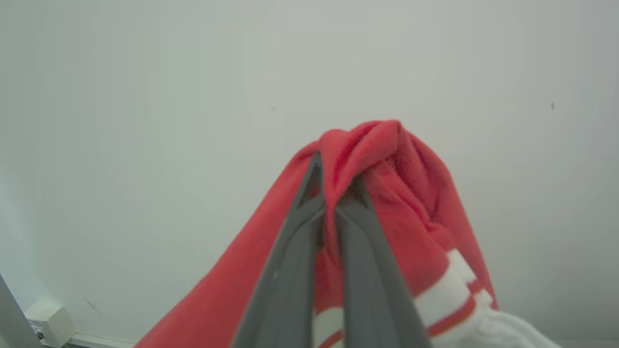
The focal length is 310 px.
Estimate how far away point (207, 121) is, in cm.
49.2
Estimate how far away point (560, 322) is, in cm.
46.9
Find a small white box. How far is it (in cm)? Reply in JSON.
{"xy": [46, 315], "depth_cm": 67.2}
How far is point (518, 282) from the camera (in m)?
0.464
